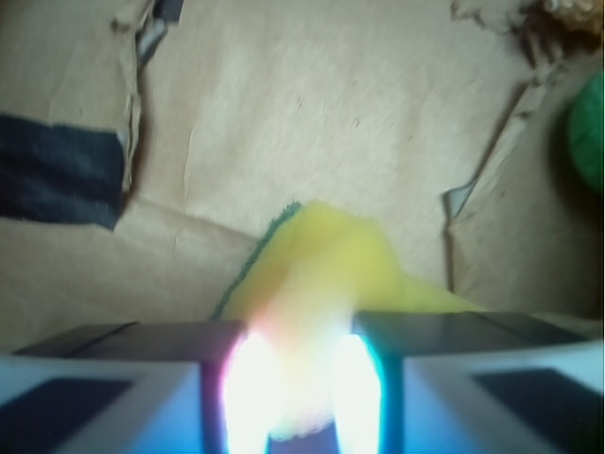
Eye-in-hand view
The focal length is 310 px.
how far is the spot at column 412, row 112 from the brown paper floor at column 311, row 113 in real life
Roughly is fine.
3 centimetres.
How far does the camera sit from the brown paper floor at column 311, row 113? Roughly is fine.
9 centimetres.
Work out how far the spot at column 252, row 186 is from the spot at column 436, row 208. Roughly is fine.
6 centimetres.
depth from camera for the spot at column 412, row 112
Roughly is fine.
9 centimetres.
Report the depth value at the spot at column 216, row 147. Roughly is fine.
9 centimetres.
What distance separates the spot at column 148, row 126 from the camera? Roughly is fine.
9 centimetres.
